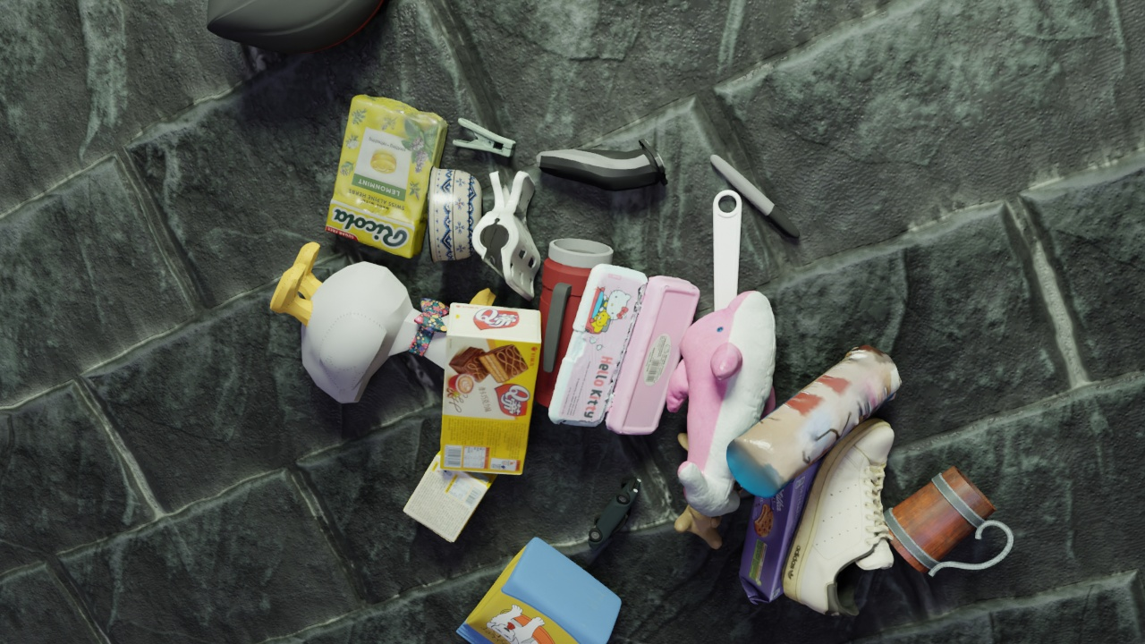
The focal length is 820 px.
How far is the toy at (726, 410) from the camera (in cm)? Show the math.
Edge pixels: (735, 297), (723, 515)
Actual span ≈ 25.2 cm
Apparent span = √((735 - 723)² + (515 - 297)²) = 218 px
Depth = focal length × actual span / apparent span = 820 × 25.2 / 218 = 94.8 cm
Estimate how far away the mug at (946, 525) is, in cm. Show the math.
Edge pixels: (934, 476), (995, 565)
Actual span ≈ 12.7 cm
Apparent span = √((995 - 934)² + (565 - 476)²) = 108 px
Depth = focal length × actual span / apparent span = 820 × 12.7 / 108 = 96.4 cm
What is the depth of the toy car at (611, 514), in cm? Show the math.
Edge pixels: (640, 481), (590, 546)
Actual span ≈ 10.9 cm
Apparent span = √((640 - 590)² + (546 - 481)²) = 82 px
Depth = focal length × actual span / apparent span = 820 × 10.9 / 82 = 109.0 cm
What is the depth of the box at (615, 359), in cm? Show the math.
Edge pixels: (641, 272), (593, 426)
Actual span ≈ 19.2 cm
Apparent span = √((641 - 593)² + (426 - 272)²) = 161 px
Depth = focal length × actual span / apparent span = 820 × 19.2 / 161 = 97.8 cm
